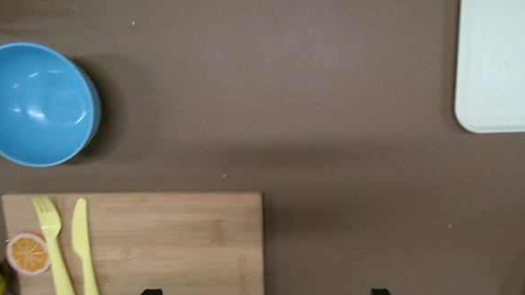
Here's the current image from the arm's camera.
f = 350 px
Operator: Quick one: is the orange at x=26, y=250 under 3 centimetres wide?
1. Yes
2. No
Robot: 2
